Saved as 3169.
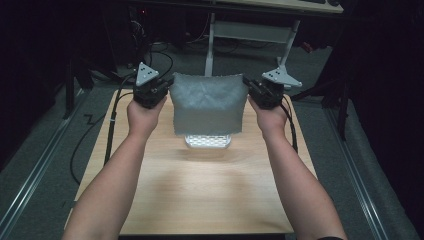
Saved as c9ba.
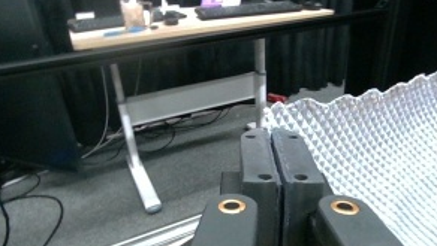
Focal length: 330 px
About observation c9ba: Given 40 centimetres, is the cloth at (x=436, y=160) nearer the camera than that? Yes
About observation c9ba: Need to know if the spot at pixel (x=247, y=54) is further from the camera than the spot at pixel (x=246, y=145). Yes
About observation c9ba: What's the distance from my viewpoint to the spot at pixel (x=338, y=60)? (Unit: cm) 250
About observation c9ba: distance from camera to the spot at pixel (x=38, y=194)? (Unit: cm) 155
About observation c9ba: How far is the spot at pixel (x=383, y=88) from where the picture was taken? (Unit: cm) 139
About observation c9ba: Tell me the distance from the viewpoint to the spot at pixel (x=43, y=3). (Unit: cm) 163
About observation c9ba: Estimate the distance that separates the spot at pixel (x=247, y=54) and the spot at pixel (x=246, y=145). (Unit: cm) 189
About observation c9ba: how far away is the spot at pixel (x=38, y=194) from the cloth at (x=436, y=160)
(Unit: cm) 171
